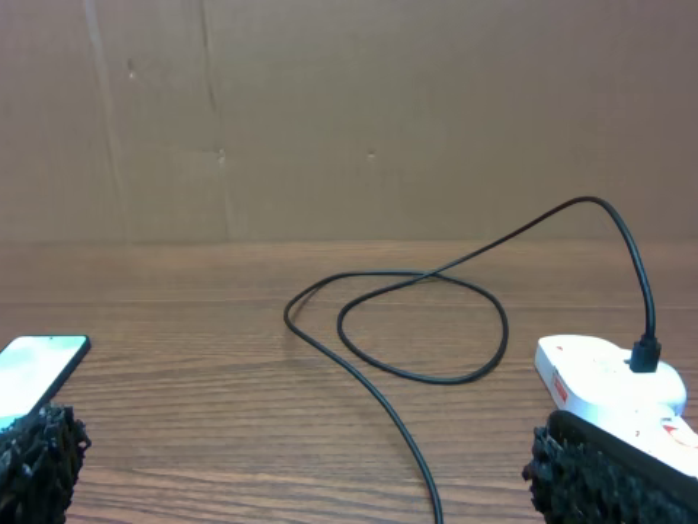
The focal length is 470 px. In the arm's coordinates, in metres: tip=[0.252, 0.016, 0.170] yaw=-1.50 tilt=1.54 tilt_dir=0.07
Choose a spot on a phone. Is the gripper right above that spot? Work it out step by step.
Phone: pixel (22, 377)
Where the gripper would land: below the image
Gap right in the image ~ -0.253 m
Gap up in the image ~ 0.233 m
Image right, in the arm's axes = (cos(yaw), sin(yaw)) = (cos(-1.50), sin(-1.50)) = (0.071, -0.997)
Image up, in the arm's axes = (-sin(yaw), cos(yaw)) = (0.997, 0.071)
Move = gap right * image right + gap up * image up = -0.253 * (0.071, -0.997) + 0.233 * (0.997, 0.071) = (0.214, 0.269) m
Target = tip + move = (0.252, 0.016) + (0.214, 0.269) = (0.466, 0.285) m
Length of the move = sqrt(0.214**2 + 0.269**2) = 0.344 m
Lined up (within 0.02 m)? 0.344 >= 0.02, so no
